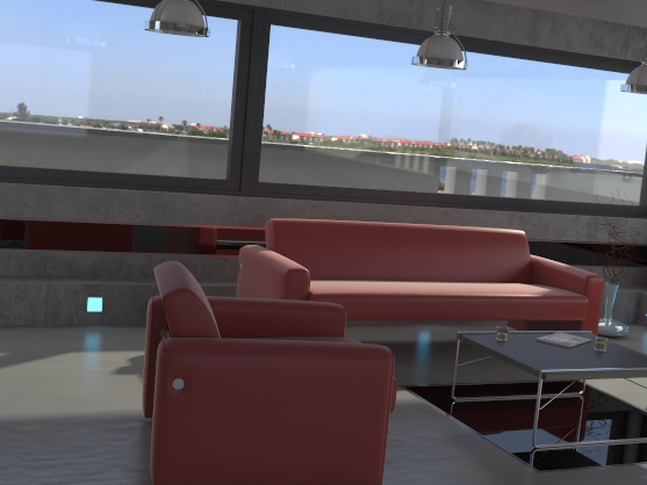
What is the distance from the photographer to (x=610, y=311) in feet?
29.0

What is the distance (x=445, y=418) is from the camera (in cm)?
596

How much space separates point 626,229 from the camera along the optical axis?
32.0ft

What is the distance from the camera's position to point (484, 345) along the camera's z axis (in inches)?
238

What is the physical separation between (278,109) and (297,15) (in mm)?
764

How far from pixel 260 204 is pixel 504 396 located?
2791mm

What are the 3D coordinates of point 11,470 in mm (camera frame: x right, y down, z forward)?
(-1372, 1009, 4680)

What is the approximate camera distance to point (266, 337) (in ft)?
18.0

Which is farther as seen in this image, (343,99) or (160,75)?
(343,99)

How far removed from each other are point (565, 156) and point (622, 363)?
13.2ft

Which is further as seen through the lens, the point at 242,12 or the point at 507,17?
the point at 507,17

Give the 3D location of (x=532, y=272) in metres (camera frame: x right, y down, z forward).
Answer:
(1.72, 0.24, 8.35)

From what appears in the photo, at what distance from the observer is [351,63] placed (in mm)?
8618

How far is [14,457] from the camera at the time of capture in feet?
15.9

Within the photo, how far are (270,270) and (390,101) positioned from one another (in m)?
2.44

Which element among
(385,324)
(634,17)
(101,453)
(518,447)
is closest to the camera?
(101,453)

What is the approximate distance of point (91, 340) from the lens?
7.20 meters

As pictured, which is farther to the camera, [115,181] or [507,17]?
[507,17]

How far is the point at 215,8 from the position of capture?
808 centimetres

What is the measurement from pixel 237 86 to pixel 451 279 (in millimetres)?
2269

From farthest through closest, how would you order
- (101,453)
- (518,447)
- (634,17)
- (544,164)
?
(544,164) > (634,17) > (518,447) > (101,453)

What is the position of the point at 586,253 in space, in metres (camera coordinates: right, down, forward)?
(2.49, 0.10, 9.61)

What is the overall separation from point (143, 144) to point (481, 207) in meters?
3.04
